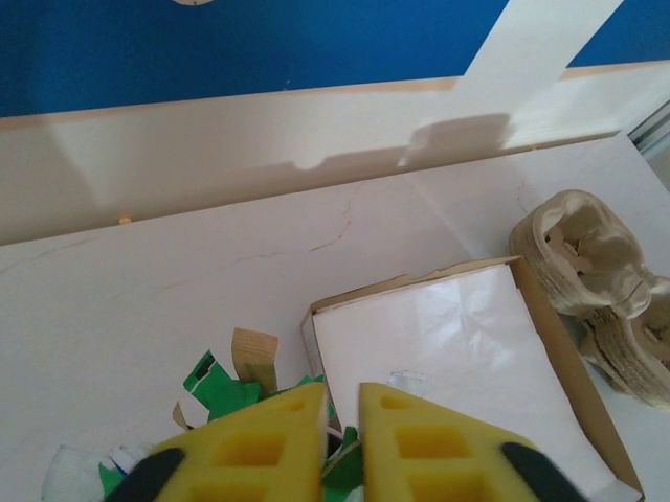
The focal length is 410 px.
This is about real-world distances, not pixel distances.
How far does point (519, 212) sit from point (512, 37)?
0.205 meters

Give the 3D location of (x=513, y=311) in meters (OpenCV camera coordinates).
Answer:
(0.164, 0.056, 0.379)

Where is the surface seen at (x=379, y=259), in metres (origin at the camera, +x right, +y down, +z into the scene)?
(0.044, 0.009, 0.413)

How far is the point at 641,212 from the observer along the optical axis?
52.9cm

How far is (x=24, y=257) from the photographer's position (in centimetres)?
34.0

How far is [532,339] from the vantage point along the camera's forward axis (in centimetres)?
37.2

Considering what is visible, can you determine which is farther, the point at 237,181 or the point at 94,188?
the point at 237,181

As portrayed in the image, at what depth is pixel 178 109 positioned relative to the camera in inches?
11.54

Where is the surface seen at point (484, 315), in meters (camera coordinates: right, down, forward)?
(0.135, 0.059, 0.373)

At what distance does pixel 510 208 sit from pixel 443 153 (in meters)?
0.102

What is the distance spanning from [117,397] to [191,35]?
0.263m

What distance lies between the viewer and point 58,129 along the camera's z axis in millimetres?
273

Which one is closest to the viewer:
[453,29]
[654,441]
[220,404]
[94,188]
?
[220,404]

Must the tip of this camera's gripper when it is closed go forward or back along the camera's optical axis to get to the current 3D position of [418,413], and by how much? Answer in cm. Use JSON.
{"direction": "back", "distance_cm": 1.9}

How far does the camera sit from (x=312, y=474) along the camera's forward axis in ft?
0.201

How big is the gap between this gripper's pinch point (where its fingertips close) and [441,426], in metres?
0.029

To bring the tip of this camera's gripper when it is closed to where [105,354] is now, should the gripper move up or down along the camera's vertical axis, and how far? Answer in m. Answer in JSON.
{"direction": "down", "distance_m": 0.047}

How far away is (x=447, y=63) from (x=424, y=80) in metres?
0.023

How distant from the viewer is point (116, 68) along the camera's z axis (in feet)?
0.814

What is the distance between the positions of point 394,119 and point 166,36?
0.217 m

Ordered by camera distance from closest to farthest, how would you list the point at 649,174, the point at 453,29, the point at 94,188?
1. the point at 453,29
2. the point at 94,188
3. the point at 649,174

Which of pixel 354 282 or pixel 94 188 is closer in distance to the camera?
pixel 94 188

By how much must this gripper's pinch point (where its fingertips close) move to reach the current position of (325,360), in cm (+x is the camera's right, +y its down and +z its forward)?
(-1.0, 5.2, 23.2)

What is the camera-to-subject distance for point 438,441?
7.1 centimetres

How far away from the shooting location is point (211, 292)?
36.2 centimetres

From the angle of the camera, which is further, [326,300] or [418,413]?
[326,300]

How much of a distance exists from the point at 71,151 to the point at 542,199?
48.7cm
